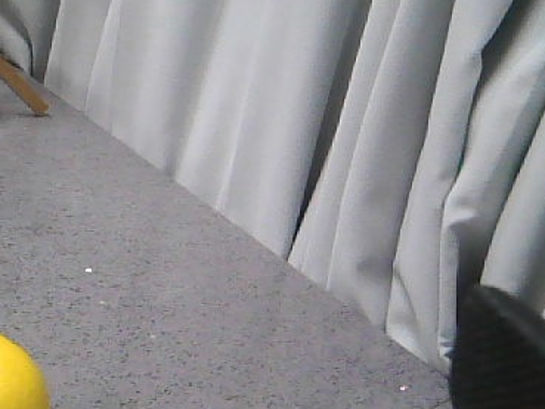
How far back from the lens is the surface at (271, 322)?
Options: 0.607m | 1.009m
0.607m
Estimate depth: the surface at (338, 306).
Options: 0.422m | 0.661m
0.661m
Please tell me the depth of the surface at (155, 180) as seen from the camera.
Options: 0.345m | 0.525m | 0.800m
0.800m
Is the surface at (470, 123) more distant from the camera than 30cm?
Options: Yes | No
Yes
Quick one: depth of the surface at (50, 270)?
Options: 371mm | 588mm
588mm
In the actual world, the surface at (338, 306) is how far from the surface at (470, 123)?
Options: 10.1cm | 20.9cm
20.9cm
